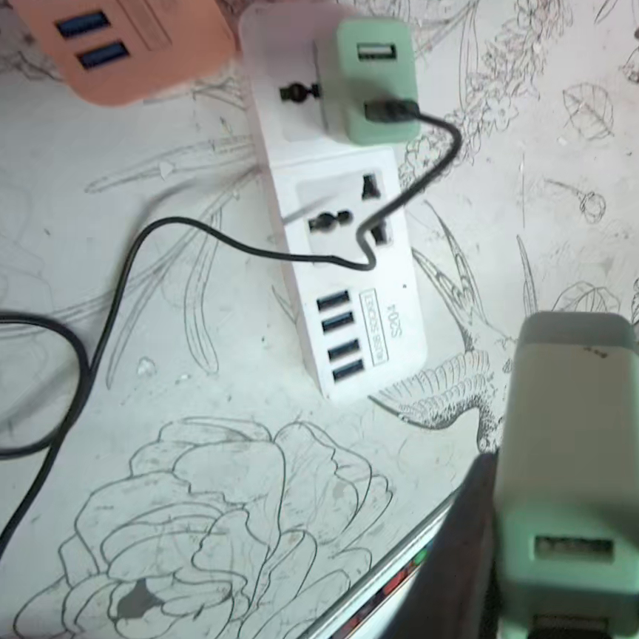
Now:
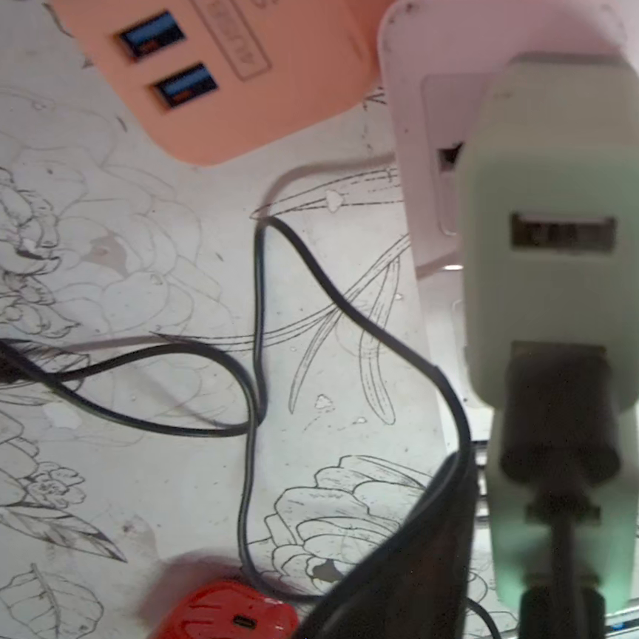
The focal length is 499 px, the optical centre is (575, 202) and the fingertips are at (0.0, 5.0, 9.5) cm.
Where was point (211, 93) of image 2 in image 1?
[124, 59]
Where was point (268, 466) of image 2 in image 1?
[72, 469]
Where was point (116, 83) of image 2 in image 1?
[52, 52]
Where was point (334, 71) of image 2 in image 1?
[212, 46]
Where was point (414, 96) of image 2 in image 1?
[261, 61]
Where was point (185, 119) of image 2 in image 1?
[103, 75]
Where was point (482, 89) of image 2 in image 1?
[308, 46]
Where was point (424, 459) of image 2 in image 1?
[247, 403]
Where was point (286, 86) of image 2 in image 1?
[180, 55]
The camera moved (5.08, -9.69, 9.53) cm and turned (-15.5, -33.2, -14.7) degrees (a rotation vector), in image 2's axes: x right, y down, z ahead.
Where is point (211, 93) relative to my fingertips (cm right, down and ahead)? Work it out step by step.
Same point in image 1: (124, 59)
Lens distortion: small
Without the rotation = (124, 59) rotated by (15.5, 33.2, 14.7) degrees = (526, -110)
Disparity in x = 526 - 211 = 315 px
Pixels from centre = 526 - 575 = -49 px
Depth = (focal length · move right - pixels from centre · move ahead) / disparity = (499 · 5.08 - (-49) · 9.53) / 315 = (2534.92 - (-466.97)) / 315 = 3001.89 / 315 = 9.5 cm
Right of the camera ≈ -6.9 cm
Down from the camera ≈ -1.9 cm
Offset = (right, down, depth) - fingertips = (-6.9, -1.9, 9.5) - (0.0, 5.0, 9.5) = (-6.9, -6.9, 0.0) cm
Would the fingertips close on that exact spot? no
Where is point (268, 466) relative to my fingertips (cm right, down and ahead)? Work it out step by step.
Same point in image 1: (72, 469)
Lens distortion: small
Without the rotation = (72, 469) rotated by (15.5, 33.2, 14.7) degrees = (463, 204)
Disparity in y = 204 - 466 = -262 px
Pixels from centre = 204 - 202 = 2 px
Depth = (focal length · move down - pixels from centre · move ahead) / disparity = (499 · (-9.69) - 2 · 9.53) / (-262) = (-4835.31 - 19.06) / (-262) = -4854.37 / (-262) = 18.5 cm
Right of the camera ≈ -11.4 cm
Down from the camera ≈ 9.2 cm
Offset = (right, down, depth) - fingertips = (-11.4, 9.2, 18.5) - (0.0, 5.0, 9.5) = (-11.4, 4.2, 9.0) cm
Would the fingertips close on that exact spot? no
